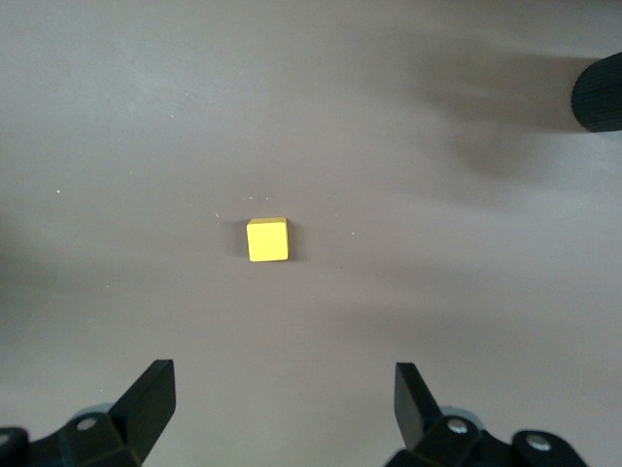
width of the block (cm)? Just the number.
5.3

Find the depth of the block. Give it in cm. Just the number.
48.2

